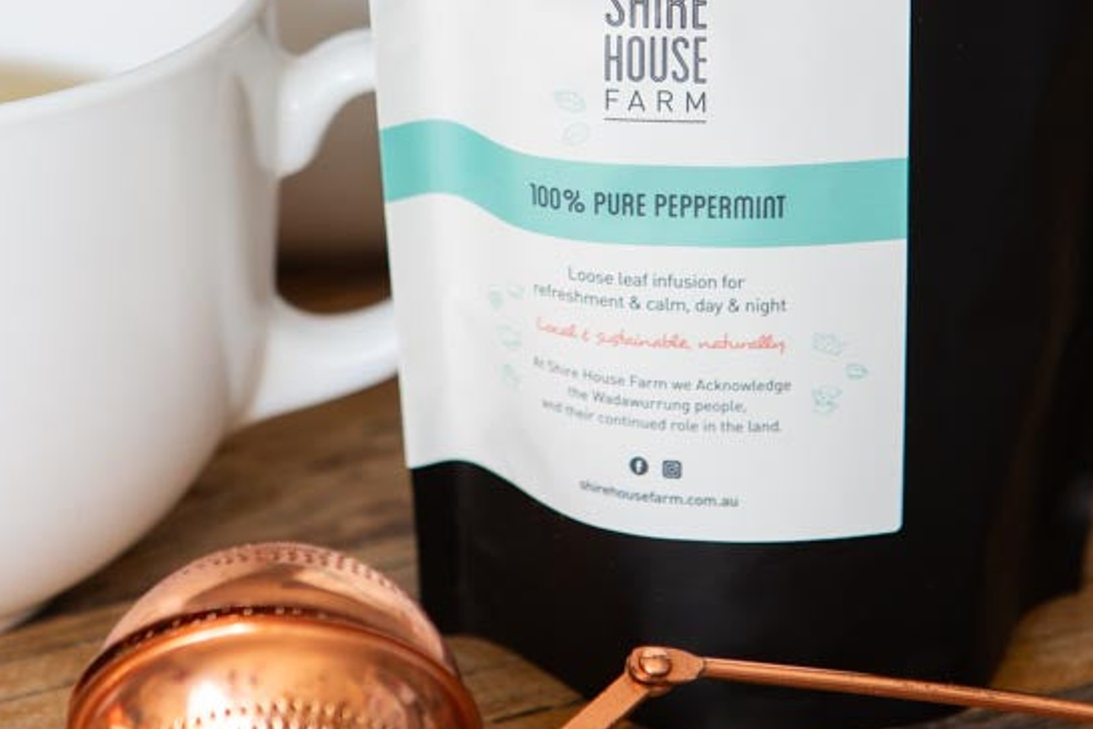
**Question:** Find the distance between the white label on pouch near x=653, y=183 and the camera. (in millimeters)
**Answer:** About 448 mm.

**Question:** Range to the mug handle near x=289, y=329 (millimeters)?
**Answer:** Depth: 512 mm.

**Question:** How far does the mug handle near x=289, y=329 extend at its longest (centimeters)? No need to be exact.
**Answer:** Looks like 6 cm.

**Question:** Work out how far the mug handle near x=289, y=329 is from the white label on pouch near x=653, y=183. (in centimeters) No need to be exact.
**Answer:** Just about 9 cm.

